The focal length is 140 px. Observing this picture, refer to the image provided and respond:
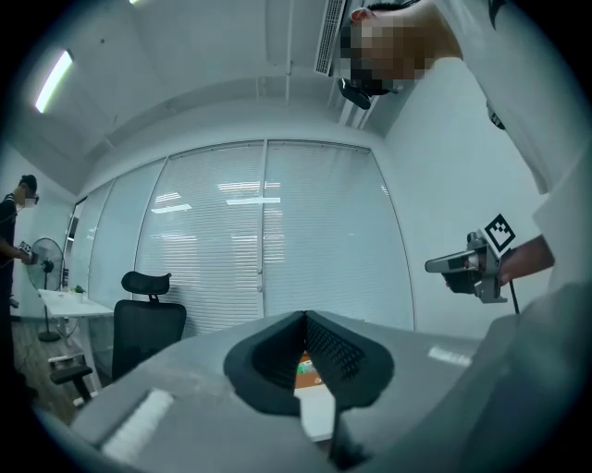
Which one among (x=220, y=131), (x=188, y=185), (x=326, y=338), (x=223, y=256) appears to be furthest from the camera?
(x=220, y=131)

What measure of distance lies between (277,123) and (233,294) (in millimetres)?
1539

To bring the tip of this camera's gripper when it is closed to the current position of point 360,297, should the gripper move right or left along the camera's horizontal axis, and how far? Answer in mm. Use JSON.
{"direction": "right", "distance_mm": 397}

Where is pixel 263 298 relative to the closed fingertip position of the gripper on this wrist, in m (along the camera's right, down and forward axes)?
(-0.207, 0.307, 0.656)

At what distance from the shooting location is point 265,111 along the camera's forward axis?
3.962 feet

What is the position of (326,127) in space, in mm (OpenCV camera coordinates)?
(303, -1126, 1182)

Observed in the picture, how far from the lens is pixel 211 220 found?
0.87 metres

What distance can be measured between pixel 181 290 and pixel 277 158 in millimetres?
1210

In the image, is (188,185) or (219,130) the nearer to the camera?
(188,185)

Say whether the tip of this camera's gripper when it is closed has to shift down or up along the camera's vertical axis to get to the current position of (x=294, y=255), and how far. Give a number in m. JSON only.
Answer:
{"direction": "down", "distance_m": 0.057}

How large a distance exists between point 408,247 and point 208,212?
152.4 cm

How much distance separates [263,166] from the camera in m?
1.00

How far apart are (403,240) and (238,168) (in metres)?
1.43

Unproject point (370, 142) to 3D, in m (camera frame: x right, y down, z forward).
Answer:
(0.756, -0.982, 1.180)

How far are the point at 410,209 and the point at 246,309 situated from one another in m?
1.44

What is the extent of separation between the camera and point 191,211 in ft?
2.87

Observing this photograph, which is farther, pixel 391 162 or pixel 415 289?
pixel 391 162

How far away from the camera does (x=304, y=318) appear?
97 mm

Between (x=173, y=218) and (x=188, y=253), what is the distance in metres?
0.33

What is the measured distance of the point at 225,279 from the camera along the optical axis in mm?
776

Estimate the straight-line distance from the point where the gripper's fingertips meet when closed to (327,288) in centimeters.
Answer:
77.3

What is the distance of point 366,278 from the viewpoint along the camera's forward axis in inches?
33.41

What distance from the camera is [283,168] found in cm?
102.8

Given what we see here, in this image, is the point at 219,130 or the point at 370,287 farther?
the point at 219,130

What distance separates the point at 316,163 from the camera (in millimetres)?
1069

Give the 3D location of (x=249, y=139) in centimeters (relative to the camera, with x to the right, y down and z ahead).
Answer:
(-42.5, -87.9, 105.3)

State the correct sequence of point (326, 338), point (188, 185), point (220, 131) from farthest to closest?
point (220, 131) > point (188, 185) > point (326, 338)
